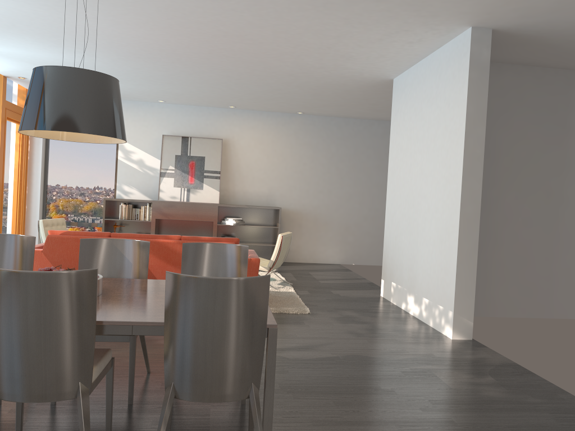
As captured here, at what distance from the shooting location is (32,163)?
9719mm

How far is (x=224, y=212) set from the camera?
10.2 meters

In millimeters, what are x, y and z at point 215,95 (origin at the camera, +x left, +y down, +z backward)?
(1298, -2105, -9026)

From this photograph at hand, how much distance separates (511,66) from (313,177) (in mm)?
5096

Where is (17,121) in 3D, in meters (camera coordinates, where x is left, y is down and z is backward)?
(4.99, -1.66, -9.20)

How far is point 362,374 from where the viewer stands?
3862 mm

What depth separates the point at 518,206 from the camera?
6.22m

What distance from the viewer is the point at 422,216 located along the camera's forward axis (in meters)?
5.92

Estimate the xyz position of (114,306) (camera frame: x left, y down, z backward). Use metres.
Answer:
(0.90, 0.50, -2.59)

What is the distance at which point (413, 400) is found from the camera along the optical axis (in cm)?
338

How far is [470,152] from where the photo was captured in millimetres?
5006

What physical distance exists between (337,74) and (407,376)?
181 inches

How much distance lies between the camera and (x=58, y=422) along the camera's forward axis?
9.13 ft

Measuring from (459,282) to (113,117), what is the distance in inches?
147

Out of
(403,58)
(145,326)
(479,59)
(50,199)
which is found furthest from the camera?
(50,199)

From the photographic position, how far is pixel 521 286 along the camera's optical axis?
20.5 feet

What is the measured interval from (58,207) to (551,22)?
29.6 feet

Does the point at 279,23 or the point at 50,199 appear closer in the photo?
the point at 279,23

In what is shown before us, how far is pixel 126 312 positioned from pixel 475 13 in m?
4.07

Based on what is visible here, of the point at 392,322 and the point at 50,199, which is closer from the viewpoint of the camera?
the point at 392,322

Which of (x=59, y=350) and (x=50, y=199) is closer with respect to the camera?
(x=59, y=350)

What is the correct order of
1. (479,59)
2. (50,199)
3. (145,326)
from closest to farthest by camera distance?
(145,326), (479,59), (50,199)

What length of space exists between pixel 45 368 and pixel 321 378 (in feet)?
6.98
